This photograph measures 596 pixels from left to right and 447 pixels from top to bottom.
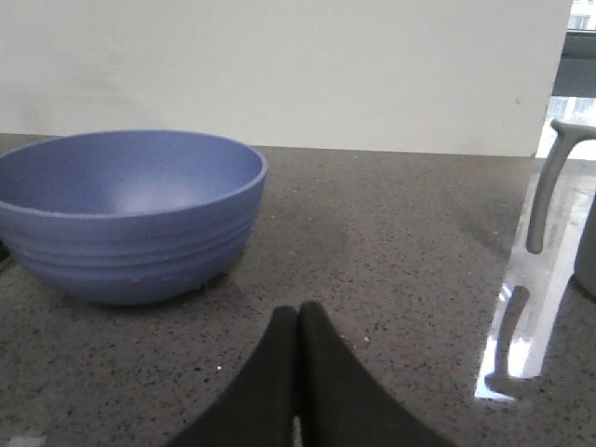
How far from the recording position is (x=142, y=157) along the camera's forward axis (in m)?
0.328

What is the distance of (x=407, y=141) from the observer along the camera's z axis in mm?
556

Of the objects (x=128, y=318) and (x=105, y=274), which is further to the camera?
(x=128, y=318)

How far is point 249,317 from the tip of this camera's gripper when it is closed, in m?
0.140

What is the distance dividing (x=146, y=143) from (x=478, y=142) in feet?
1.311

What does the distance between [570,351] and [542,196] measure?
0.329ft

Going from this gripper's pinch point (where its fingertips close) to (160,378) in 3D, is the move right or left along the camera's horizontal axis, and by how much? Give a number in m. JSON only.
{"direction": "left", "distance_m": 0.065}

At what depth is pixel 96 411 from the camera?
19.1cm

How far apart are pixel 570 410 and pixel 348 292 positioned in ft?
0.403

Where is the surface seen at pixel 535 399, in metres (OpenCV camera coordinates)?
(0.105, 0.084, 0.207)

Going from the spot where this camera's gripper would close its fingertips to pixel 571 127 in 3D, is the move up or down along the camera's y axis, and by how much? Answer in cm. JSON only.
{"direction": "up", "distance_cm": 8.2}

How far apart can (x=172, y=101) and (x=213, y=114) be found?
4.9cm

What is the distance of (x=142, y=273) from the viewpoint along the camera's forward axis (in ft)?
0.697

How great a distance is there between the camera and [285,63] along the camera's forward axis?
1.708 ft

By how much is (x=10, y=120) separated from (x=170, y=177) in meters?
0.354

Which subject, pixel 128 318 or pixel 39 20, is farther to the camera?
pixel 39 20

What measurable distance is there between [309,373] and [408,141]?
0.504 meters

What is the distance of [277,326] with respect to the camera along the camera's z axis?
9.9 centimetres

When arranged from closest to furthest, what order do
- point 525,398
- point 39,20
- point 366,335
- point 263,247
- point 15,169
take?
point 525,398, point 366,335, point 15,169, point 263,247, point 39,20

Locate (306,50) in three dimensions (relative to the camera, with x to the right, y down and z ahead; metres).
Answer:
(0.006, -0.183, 0.515)

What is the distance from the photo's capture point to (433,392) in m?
0.208

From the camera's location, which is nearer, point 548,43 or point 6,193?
point 6,193

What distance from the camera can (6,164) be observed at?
26.3 cm

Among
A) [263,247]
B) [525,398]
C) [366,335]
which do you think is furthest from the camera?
[263,247]

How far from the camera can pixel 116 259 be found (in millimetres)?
204

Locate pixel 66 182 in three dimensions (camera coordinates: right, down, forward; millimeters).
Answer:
(-154, -21, 302)

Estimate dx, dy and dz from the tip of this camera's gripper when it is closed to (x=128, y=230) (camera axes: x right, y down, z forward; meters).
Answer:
(-0.075, -0.025, 0.079)
